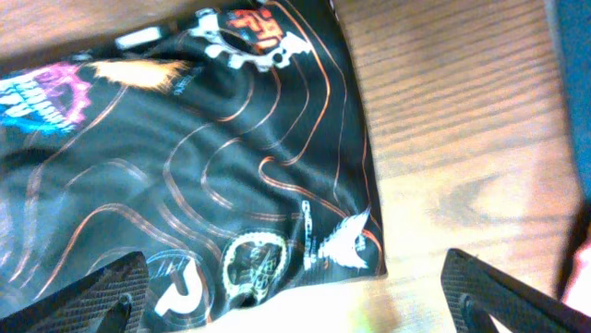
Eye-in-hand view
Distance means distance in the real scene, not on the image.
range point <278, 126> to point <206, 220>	0.066 metres
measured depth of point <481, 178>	0.177 metres
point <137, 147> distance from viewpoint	0.149 metres
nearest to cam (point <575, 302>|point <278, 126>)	point <278, 126>
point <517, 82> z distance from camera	0.151 metres
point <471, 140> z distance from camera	0.165 metres
